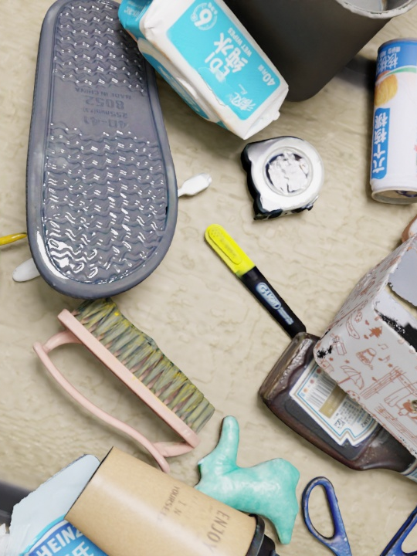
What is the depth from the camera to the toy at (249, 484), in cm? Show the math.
Edges: (197, 463), (294, 524)
True size across the line of sight ≈ 9.2 cm
Size in the image = √((294 − 197)² + (524 − 463)²) = 115 px
Focal length ≈ 710 px
Depth = focal length × true size / size in the image = 710 × 9.2 / 115 = 56.8 cm
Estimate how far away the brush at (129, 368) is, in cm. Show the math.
Edges: (58, 314), (194, 447)
True size across the line of sight ≈ 14.7 cm
Size in the image = √((194 − 58)² + (447 − 314)²) = 190 px
Depth = focal length × true size / size in the image = 710 × 14.7 / 190 = 54.9 cm
